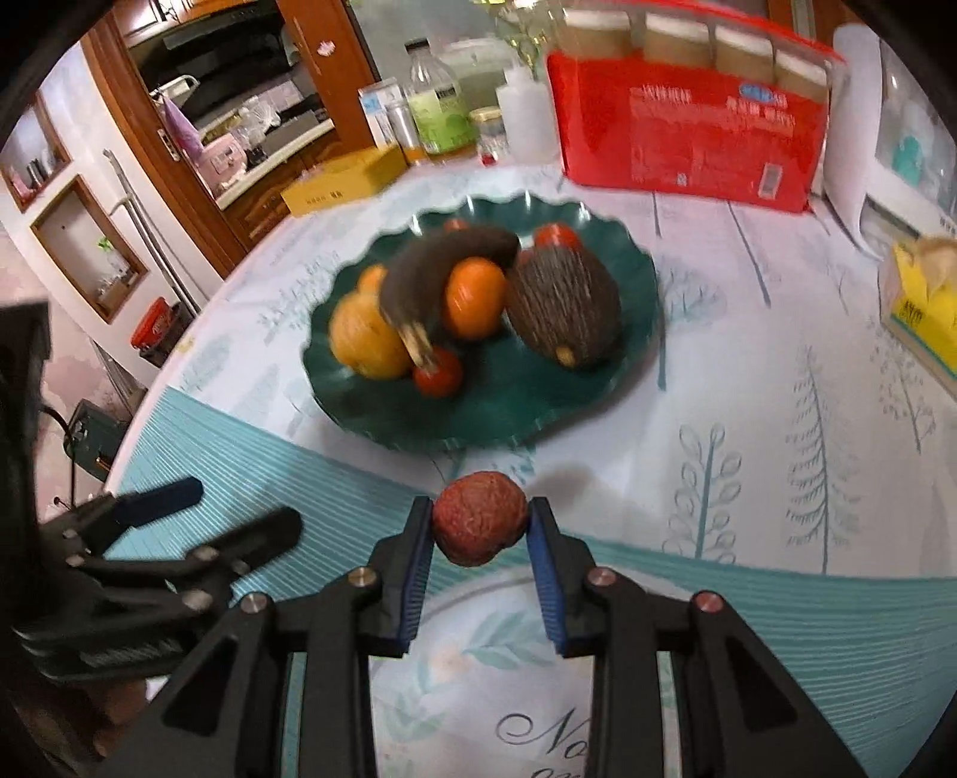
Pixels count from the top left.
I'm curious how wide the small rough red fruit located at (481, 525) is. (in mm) I'd put it at 31 millimetres.
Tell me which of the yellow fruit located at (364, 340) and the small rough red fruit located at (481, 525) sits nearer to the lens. The small rough red fruit is nearer.
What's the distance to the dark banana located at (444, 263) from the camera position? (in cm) Maybe 19.2 centimetres.
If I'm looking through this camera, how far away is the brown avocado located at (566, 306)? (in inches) 6.2 inches.
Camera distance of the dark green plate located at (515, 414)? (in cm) Roughly 17.8 centimetres from the viewpoint.
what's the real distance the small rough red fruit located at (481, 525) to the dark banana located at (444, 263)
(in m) 0.148 metres
